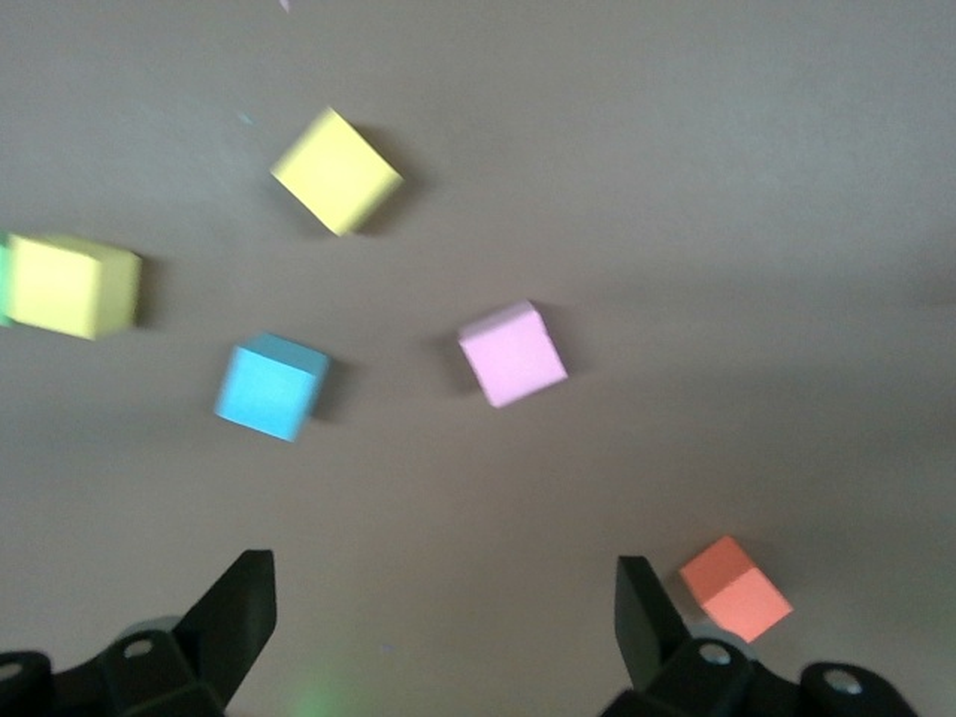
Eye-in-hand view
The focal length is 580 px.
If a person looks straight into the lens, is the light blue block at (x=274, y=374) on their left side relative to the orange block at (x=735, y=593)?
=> no
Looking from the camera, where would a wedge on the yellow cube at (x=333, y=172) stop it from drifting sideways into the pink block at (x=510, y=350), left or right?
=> right
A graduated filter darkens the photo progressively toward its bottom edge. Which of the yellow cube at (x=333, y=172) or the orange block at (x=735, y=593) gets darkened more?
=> the orange block
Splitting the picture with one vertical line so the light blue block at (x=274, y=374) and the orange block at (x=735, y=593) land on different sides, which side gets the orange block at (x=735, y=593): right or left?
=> right
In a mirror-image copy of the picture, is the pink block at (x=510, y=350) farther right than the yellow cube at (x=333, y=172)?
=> no
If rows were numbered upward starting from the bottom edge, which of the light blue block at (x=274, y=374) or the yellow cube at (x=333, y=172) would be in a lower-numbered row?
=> the light blue block
